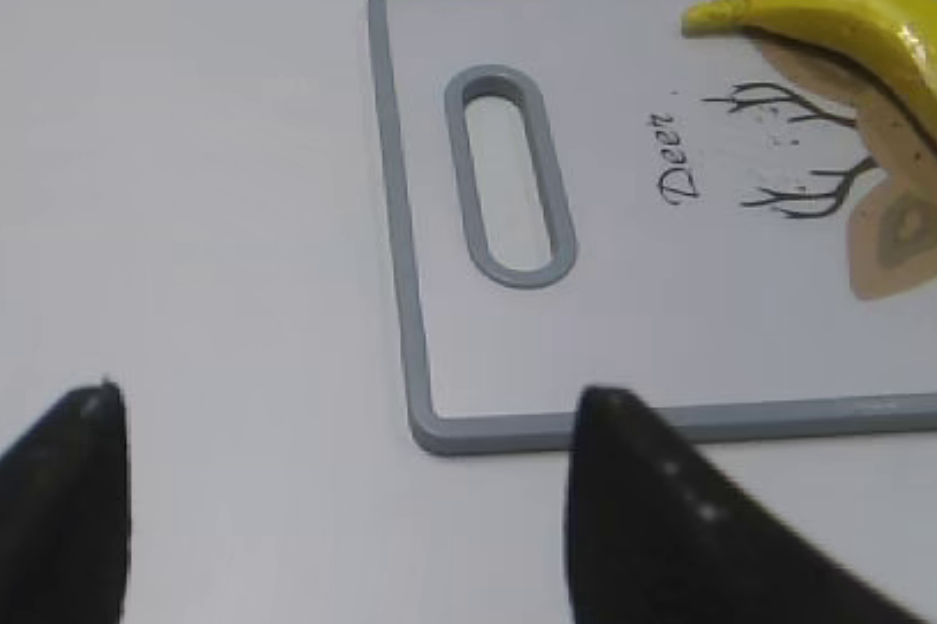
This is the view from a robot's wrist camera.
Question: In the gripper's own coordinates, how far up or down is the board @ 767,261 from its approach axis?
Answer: Down by 101 mm

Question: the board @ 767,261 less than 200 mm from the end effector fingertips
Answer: No

